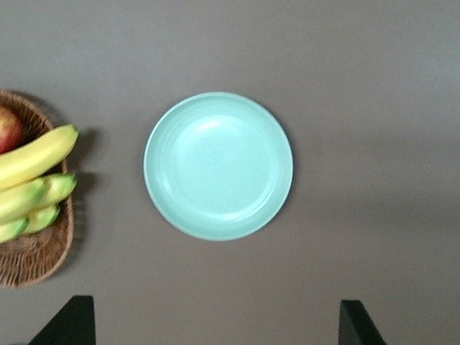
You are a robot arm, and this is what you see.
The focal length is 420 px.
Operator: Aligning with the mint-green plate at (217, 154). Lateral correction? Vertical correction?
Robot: left by 2.7 centimeters / up by 4.1 centimeters
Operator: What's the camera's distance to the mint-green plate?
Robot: 57.5 centimeters
